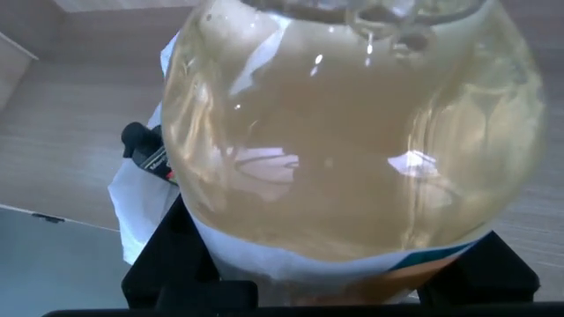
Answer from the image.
Q1. Would you say point x=86, y=121 sits under 100 cm away from the camera?
A1. yep

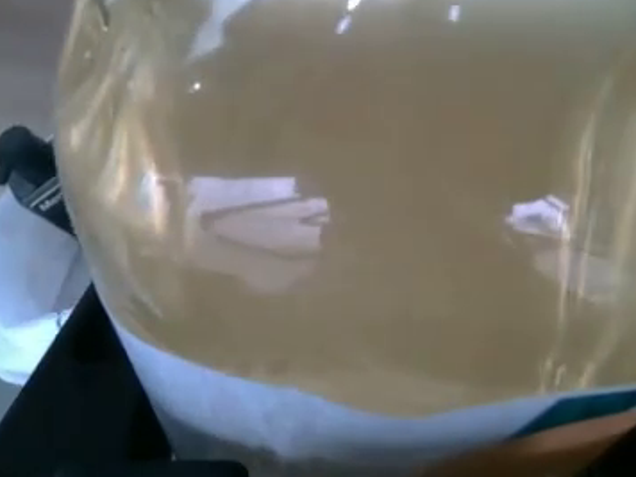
Q2. Would you say point x=27, y=63 sits under 40 cm away from the camera?
A2. nope

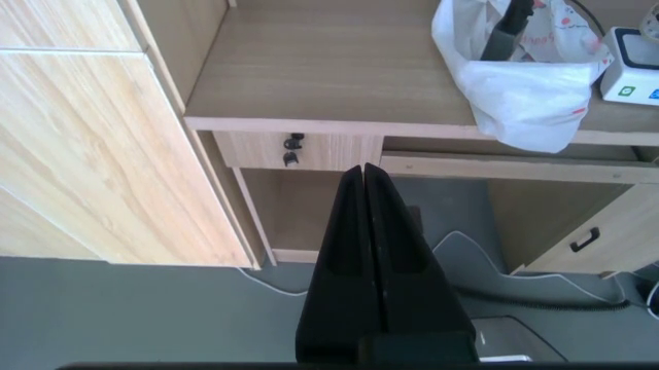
Q3. Would you say point x=452, y=273 sits under 50 cm away from the camera?
A3. nope

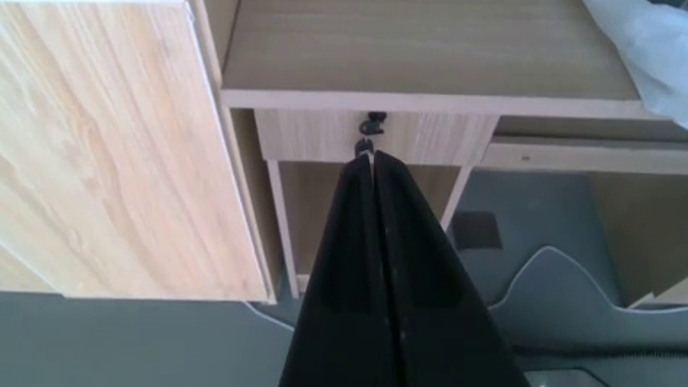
Q4. Would you say point x=218, y=348 sits under 77 cm away from the camera?
A4. nope

